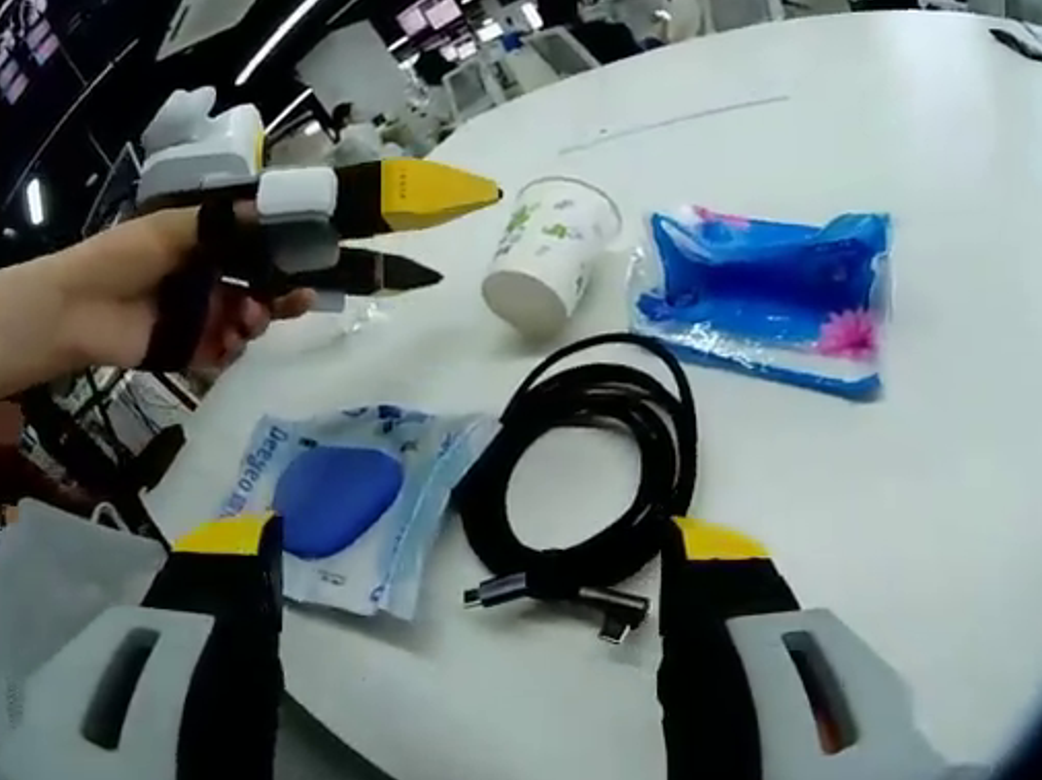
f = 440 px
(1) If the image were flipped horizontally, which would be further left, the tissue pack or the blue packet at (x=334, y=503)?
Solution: The tissue pack.
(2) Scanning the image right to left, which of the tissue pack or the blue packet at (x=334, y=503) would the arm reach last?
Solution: The blue packet.
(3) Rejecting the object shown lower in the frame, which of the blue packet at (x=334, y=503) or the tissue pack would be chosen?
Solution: The tissue pack.
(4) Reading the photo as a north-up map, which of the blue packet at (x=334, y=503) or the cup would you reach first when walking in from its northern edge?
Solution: The cup.
